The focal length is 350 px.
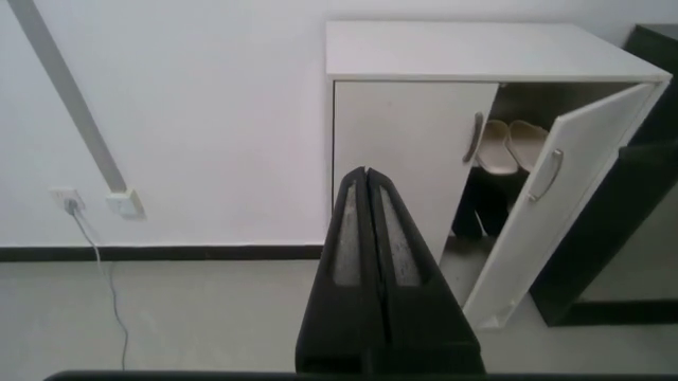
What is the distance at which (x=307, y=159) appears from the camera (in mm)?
1015

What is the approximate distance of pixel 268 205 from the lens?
3.710 feet

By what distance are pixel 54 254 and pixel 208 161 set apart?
77.4 cm

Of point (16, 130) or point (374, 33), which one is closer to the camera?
point (374, 33)

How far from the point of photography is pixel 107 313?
113.7 centimetres

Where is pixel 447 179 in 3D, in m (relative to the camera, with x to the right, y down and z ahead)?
(0.213, -0.030, 0.681)

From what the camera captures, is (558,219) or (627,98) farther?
(558,219)

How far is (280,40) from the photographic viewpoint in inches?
31.03

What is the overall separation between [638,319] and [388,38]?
125.8 centimetres

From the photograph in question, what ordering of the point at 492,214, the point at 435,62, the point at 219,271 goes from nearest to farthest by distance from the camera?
the point at 435,62
the point at 492,214
the point at 219,271

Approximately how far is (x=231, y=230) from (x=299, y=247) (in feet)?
0.80

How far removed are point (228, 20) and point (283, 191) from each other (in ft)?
1.65

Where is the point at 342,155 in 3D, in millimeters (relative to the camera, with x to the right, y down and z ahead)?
(7, -70, 613)

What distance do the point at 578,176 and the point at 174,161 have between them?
3.256 ft

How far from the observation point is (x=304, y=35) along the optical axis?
78.2 centimetres

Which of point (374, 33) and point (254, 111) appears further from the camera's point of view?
point (254, 111)

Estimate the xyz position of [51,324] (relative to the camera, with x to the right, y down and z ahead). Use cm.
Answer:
(-92.5, 41.8, 110.8)

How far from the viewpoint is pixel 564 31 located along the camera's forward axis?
2.415 ft

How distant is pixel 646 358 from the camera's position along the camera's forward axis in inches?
42.97

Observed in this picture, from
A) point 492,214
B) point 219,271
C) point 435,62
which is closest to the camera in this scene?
point 435,62

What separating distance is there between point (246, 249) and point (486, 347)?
866 mm

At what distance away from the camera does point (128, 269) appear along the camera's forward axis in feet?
4.12

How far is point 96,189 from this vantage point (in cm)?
106.6
